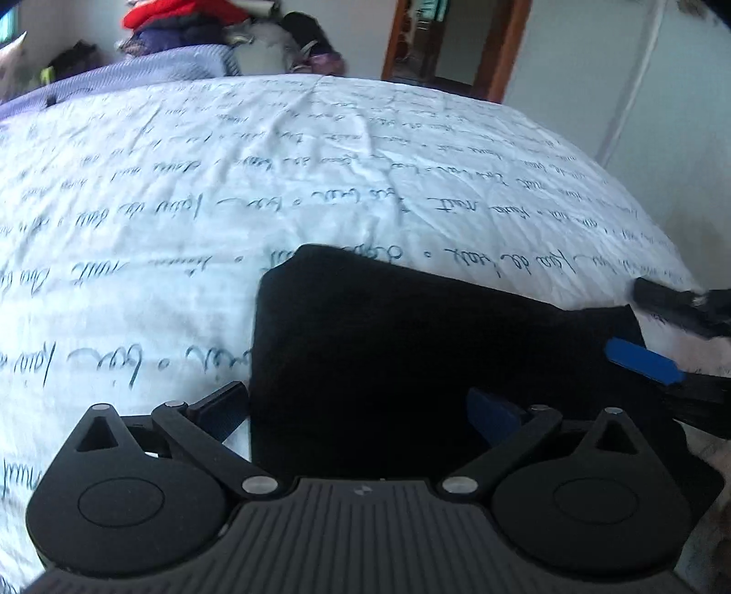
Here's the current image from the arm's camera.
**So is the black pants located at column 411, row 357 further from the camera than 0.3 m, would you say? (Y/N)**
N

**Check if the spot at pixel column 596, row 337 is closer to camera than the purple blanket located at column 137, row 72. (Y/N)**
Y

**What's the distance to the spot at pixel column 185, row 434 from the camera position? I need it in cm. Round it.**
approximately 8 cm

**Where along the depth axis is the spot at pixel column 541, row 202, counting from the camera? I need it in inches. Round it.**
approximately 11 in

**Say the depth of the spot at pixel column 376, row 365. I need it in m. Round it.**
approximately 0.15 m

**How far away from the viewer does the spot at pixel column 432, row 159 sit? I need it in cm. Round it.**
approximately 30 cm

